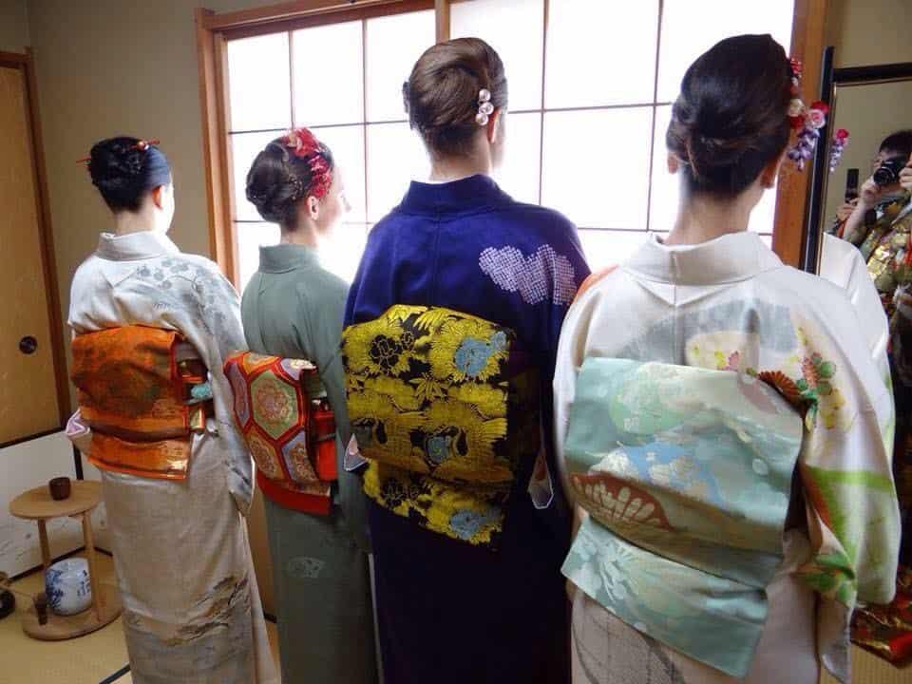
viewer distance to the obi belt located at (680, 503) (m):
1.3
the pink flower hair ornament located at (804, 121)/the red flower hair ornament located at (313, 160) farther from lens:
red flower hair ornament
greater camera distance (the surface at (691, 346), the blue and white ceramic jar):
blue and white ceramic jar
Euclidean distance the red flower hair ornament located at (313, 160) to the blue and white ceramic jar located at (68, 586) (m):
1.6
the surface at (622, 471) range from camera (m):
1.3
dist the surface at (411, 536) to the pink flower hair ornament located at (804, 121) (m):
0.9
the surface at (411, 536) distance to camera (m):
1.6
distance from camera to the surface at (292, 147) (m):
1.8
